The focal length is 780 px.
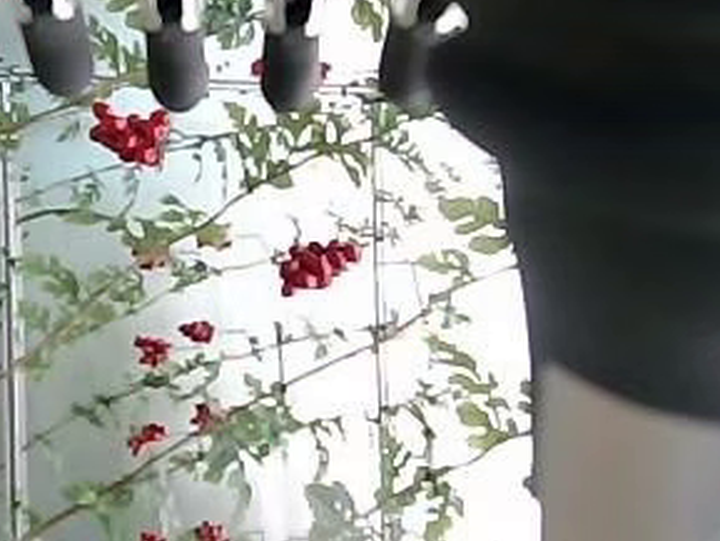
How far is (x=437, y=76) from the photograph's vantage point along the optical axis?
69mm

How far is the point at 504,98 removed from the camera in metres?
0.065

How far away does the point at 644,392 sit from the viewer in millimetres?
68

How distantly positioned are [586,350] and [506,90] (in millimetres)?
23

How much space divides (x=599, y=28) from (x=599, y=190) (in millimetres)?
12

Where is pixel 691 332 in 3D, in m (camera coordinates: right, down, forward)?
(0.025, 0.005, 0.064)

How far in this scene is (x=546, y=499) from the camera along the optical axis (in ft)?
0.263

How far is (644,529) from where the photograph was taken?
0.073 m

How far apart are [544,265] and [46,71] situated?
13.8 cm

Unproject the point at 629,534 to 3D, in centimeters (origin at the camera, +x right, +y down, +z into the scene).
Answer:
(2.5, 2.5, 7.4)

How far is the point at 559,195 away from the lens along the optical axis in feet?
0.212

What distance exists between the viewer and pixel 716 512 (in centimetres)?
7.0

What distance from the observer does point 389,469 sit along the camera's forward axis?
0.817m

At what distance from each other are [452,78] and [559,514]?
0.043 m

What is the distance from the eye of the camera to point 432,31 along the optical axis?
12.4 cm

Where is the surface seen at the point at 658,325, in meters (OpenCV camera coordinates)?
(0.023, 0.005, 0.065)
